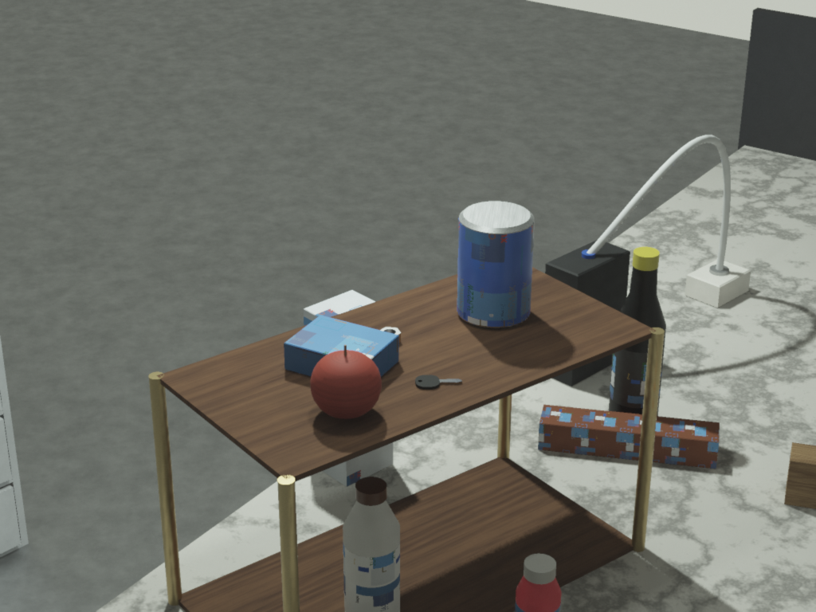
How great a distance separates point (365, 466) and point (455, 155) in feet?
10.47

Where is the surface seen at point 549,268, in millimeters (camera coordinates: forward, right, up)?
(1865, 176, 46)

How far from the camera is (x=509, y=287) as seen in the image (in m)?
1.46

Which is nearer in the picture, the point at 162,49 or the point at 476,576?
the point at 476,576

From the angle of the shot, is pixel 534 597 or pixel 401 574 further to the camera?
pixel 401 574

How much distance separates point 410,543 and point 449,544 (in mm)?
42

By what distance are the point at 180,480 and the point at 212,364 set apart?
1.77 meters

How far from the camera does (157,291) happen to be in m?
3.94

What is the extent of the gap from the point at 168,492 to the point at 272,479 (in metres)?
1.71

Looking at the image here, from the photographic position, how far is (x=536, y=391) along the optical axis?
189.7 cm

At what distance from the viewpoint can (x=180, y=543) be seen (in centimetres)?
294.4

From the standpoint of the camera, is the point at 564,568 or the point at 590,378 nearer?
the point at 564,568

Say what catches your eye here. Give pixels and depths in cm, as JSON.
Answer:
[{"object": "bottle", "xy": [539, 586], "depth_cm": 139.3}]

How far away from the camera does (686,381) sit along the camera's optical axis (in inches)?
75.65

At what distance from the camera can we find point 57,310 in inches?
151.19

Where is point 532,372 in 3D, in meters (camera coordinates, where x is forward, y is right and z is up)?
(1.406, 0.117, -0.063)

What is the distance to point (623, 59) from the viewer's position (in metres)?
5.74

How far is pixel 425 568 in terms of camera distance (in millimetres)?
1558
